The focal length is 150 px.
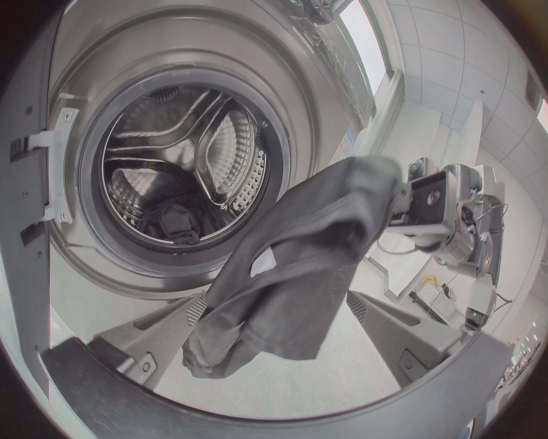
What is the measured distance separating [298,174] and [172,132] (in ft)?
1.15

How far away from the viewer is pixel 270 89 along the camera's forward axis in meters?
0.16

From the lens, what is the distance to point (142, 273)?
0.606 feet

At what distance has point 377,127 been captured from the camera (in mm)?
1509

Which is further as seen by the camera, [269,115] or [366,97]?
[366,97]

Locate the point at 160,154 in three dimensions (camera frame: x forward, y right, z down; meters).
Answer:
(0.327, -0.312, -0.178)

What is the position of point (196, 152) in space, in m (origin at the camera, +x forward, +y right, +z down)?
(0.379, -0.224, -0.194)

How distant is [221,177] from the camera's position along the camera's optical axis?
0.50 meters

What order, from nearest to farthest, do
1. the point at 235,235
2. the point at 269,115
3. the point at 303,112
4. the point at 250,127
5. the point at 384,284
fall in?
the point at 269,115 < the point at 303,112 < the point at 235,235 < the point at 250,127 < the point at 384,284

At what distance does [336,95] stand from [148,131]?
1.464 ft

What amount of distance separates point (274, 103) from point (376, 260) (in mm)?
2668

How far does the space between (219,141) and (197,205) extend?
0.22 meters

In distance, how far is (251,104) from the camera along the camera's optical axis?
16.2 centimetres

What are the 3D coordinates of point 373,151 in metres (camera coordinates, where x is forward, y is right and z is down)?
(1.683, 1.370, -0.929)

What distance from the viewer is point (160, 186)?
377 mm

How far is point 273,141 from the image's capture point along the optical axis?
0.23 meters

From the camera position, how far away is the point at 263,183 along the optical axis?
12.99 inches

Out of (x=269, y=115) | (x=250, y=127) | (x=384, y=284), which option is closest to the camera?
(x=269, y=115)

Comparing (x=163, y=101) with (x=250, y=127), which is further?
(x=250, y=127)

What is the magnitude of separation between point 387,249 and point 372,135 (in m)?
1.71

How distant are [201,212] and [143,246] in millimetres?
183

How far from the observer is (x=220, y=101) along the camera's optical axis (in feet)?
1.15

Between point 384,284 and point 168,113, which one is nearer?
point 168,113
